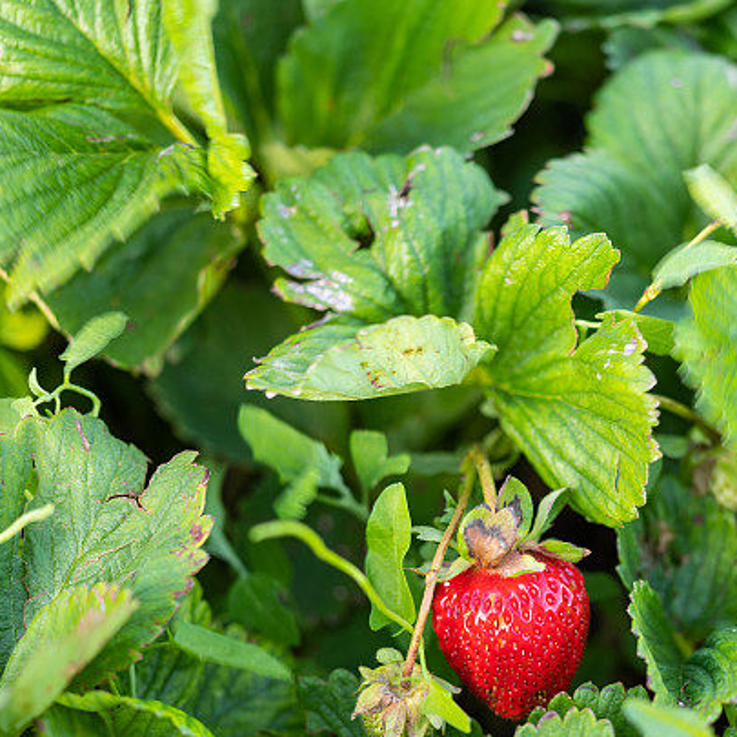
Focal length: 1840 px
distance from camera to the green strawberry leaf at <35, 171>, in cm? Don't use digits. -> Thirty-five centimetres.
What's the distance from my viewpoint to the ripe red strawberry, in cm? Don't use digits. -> Thirty-three centimetres.
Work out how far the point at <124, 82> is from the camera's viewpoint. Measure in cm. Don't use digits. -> Thirty-six centimetres.
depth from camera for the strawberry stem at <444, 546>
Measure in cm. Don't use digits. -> Thirty-four centimetres.
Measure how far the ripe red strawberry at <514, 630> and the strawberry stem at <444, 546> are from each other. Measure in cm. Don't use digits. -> Two centimetres.
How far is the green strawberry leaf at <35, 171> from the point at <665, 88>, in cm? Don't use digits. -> Fourteen centimetres.
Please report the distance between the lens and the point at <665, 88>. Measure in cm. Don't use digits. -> Forty centimetres.
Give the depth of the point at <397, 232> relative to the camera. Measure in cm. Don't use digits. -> Thirty-five centimetres.
